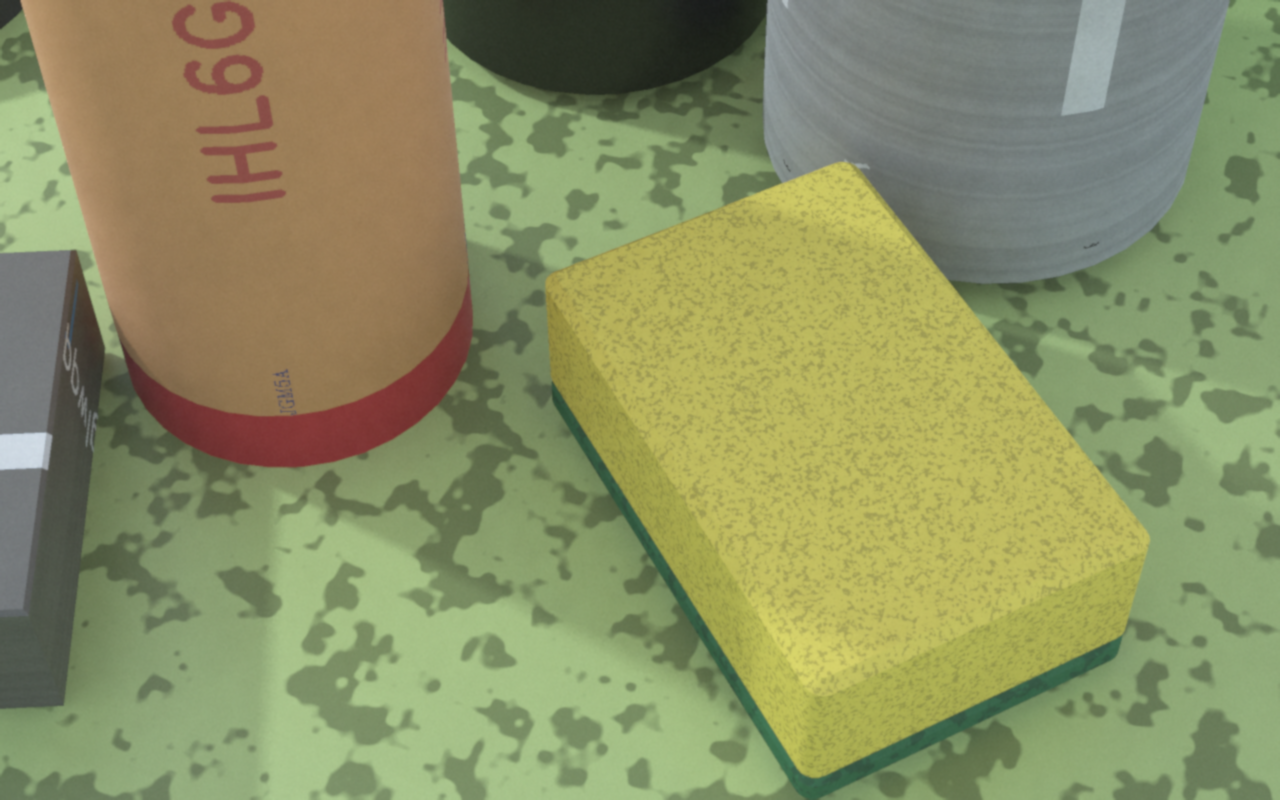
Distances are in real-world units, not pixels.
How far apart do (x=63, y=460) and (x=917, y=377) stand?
14.2 cm

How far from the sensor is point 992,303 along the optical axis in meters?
0.43

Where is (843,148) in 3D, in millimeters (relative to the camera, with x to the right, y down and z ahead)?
(36, -45, 418)

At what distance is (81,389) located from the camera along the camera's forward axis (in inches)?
15.99

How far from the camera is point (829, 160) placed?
0.42 metres

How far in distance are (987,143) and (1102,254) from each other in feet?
0.14

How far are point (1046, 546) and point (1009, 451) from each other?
19mm

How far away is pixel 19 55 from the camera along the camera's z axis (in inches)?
18.82

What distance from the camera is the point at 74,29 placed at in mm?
338

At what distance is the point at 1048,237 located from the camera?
1.381 ft

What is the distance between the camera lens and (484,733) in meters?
0.38

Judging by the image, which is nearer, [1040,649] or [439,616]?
[1040,649]

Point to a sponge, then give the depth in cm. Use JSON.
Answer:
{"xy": [839, 475], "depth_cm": 36.7}

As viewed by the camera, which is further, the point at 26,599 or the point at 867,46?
the point at 867,46

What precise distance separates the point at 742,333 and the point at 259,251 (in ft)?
0.26

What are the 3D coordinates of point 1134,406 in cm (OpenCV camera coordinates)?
(8.9, 0.1, 41.9)

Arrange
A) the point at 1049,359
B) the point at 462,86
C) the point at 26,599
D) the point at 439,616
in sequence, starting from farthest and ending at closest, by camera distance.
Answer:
the point at 462,86
the point at 1049,359
the point at 439,616
the point at 26,599

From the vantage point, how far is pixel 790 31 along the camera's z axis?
415 mm
